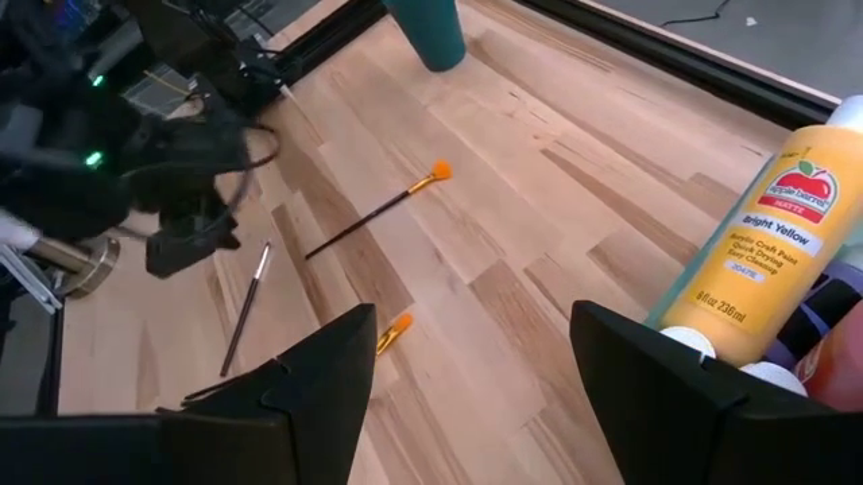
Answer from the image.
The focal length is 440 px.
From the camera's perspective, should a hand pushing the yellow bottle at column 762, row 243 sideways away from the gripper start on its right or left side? left
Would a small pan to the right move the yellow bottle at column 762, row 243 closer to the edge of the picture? no
